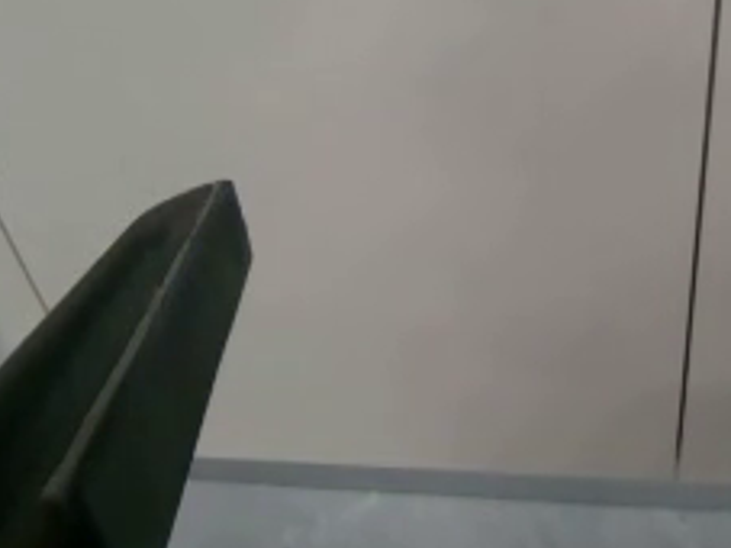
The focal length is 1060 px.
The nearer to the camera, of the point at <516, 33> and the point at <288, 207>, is the point at <516, 33>.
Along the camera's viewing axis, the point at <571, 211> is 52.8 centimetres out.
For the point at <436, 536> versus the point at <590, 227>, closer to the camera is the point at <590, 227>.
